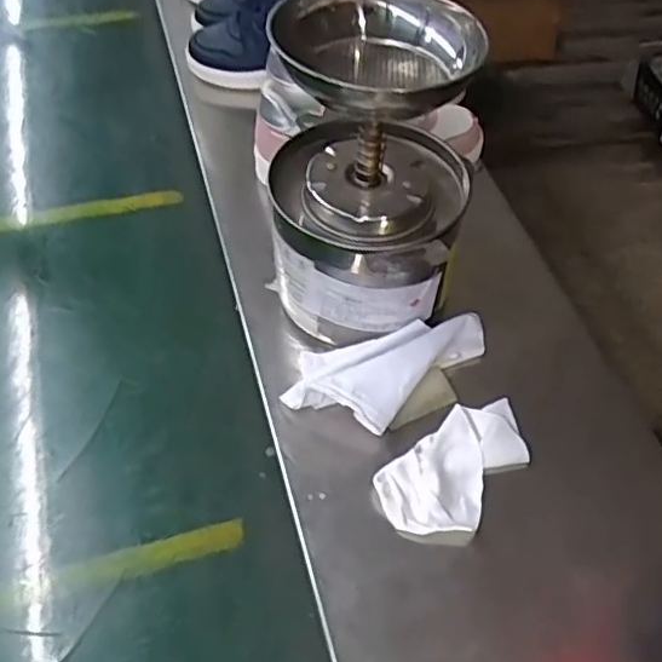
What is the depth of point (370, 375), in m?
0.497
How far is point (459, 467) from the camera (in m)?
0.466
